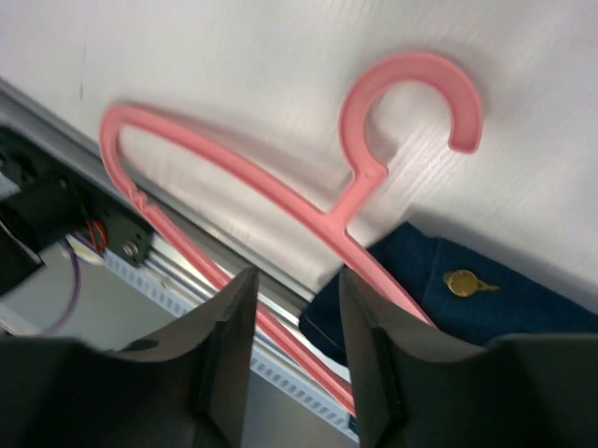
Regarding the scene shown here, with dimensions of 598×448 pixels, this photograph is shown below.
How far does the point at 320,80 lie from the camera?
22.3 centimetres

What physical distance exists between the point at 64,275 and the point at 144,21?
397 millimetres

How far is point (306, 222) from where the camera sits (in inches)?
9.89

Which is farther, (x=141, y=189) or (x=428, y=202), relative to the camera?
(x=141, y=189)

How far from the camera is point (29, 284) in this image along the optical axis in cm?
57.0

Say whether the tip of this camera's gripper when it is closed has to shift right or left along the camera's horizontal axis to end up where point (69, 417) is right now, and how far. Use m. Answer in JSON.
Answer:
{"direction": "left", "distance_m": 0.020}

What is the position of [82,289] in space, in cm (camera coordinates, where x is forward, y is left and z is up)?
(50.5, 30.7, -8.6)

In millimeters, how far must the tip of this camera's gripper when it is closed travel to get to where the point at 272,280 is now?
193

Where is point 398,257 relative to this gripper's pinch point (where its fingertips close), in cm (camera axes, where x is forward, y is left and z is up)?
(9.1, -6.4, 0.0)

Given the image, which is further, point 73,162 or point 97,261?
point 97,261

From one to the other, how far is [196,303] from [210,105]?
229mm

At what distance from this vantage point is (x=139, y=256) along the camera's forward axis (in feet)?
1.27

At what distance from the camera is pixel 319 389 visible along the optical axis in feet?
1.31

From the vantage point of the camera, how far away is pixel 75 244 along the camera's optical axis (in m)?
0.44

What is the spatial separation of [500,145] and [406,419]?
186mm

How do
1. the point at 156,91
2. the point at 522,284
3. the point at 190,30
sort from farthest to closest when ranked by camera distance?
the point at 156,91 > the point at 190,30 > the point at 522,284

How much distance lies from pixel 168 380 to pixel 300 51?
21.2cm

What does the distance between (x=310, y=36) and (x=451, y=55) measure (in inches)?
3.13

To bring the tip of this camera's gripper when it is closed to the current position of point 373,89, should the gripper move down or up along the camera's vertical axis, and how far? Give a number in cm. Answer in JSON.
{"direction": "up", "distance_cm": 9.9}

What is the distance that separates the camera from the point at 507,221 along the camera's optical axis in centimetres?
22.3

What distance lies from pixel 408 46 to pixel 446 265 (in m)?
0.13

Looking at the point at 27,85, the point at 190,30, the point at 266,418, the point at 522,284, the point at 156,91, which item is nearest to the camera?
the point at 522,284

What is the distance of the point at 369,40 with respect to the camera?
0.658 feet

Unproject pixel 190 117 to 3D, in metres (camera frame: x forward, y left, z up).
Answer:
(0.276, 0.085, 0.084)

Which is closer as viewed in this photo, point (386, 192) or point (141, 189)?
point (386, 192)

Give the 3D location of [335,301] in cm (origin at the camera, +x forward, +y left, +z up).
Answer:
(29.0, -2.6, -5.9)

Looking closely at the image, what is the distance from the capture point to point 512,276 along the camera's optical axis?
0.22m
